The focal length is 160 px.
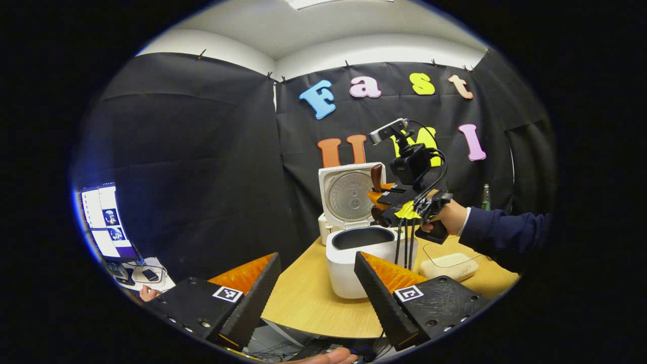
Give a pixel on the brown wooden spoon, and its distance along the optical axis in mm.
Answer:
[376,177], 364 mm

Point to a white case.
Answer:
(450, 265)

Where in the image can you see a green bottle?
(486,197)

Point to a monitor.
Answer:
[103,217]

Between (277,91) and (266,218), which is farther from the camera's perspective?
(277,91)

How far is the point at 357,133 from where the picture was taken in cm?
97.0

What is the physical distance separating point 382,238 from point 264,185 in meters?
0.727

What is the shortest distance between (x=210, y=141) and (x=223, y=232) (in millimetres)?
537

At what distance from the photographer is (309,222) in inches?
41.64

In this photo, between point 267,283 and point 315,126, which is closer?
point 267,283

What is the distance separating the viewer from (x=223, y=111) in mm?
693

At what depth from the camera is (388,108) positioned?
35.46 inches

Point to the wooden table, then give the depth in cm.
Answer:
[308, 303], 32.7 cm

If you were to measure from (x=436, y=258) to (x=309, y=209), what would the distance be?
82.4 centimetres

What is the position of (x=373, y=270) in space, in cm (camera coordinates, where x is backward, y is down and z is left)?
(-10.5, 7.6, -3.8)

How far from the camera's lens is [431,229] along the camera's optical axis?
0.268 meters

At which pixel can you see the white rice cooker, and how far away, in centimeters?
[349, 263], 28.2 centimeters

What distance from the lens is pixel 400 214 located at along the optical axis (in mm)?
240

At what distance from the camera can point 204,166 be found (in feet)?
2.066

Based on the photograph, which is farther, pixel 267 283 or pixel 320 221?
pixel 320 221

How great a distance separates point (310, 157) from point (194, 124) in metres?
0.746

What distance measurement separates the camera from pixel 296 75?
1.034 metres

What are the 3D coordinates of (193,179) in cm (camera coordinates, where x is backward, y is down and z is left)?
(-58.1, -2.5, 61.8)
